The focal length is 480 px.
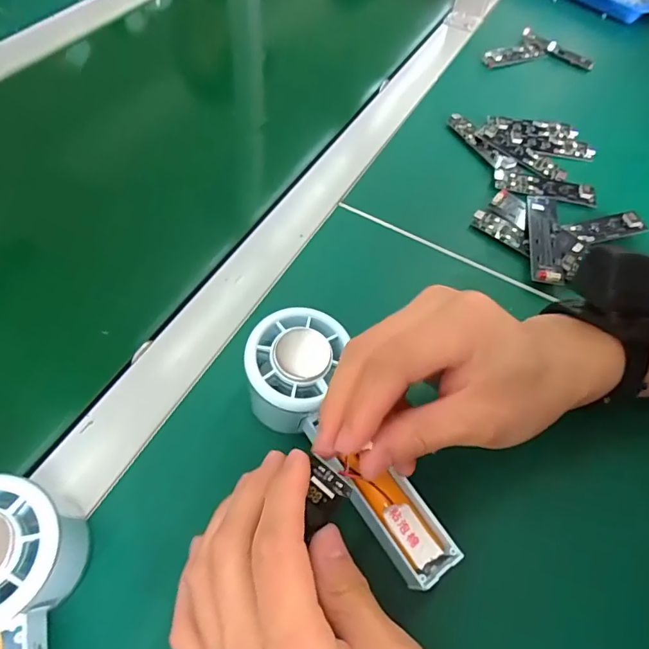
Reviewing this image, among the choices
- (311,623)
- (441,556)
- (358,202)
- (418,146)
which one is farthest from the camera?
(418,146)

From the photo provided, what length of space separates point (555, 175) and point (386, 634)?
1.376 ft

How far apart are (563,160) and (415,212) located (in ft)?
0.599

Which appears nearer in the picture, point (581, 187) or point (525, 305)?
point (525, 305)

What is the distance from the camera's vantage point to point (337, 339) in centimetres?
25.8

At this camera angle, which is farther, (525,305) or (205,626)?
(525,305)

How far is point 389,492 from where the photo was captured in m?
0.244

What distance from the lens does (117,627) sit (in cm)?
22.6

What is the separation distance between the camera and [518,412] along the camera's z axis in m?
0.217

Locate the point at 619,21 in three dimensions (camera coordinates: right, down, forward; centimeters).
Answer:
(39.8, -41.0, 64.8)

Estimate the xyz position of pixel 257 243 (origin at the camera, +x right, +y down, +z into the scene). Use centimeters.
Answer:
(-5.0, -6.1, 36.2)

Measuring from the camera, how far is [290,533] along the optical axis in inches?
6.98

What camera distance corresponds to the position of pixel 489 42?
1.950 ft

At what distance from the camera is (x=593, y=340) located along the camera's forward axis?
0.812 ft

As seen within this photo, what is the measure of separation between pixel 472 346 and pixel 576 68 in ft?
1.768

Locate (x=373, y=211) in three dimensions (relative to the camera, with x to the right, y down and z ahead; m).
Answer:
(0.040, -0.094, 0.399)

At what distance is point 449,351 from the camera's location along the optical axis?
0.663 feet

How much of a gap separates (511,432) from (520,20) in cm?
64.4

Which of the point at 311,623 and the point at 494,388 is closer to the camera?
the point at 311,623

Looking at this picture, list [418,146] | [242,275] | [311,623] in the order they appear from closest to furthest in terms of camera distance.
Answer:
[311,623] → [242,275] → [418,146]

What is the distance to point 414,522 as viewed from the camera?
9.27 inches

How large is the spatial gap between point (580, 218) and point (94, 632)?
17.98 inches

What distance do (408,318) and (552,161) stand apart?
33.5 cm
